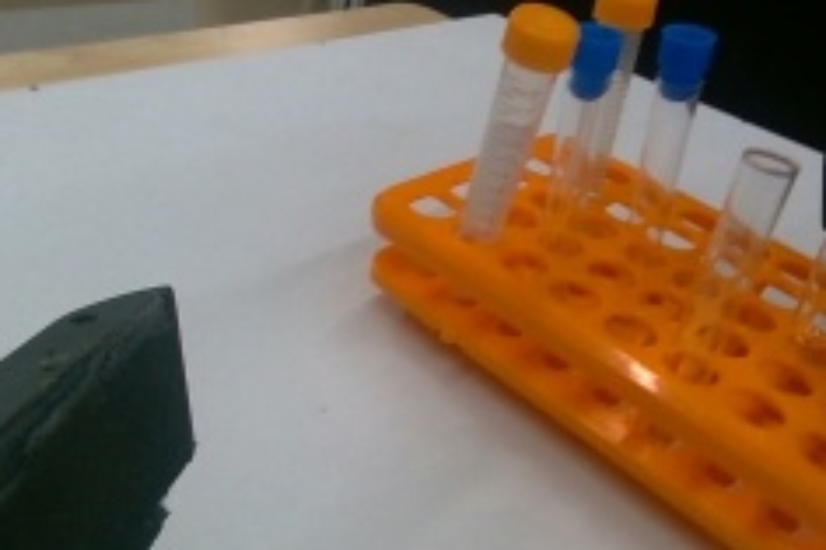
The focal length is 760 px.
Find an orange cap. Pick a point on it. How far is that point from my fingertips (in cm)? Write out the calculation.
Where the fingertips would meet: at (547, 344), depth ≈ 11.2 cm
Orange cap: at (544, 29), depth ≈ 21.0 cm
Ahead = object depth - fingertip depth = 21.0 - 11.2 = 9.8 cm
Right of the fingertips ≈ 0.8 cm
Down from the fingertips ≈ -8.1 cm
Distance = sqrt(ahead^2 + right^2 + down^2) = sqrt(9.8^2 + 0.8^2 + (-8.1)^2) = 12.7 cm
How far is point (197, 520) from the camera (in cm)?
21.4
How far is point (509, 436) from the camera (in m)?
0.261
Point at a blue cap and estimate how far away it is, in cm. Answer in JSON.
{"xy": [687, 40], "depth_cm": 22.8}
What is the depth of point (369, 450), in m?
0.246
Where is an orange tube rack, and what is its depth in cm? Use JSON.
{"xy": [771, 432], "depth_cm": 21.2}
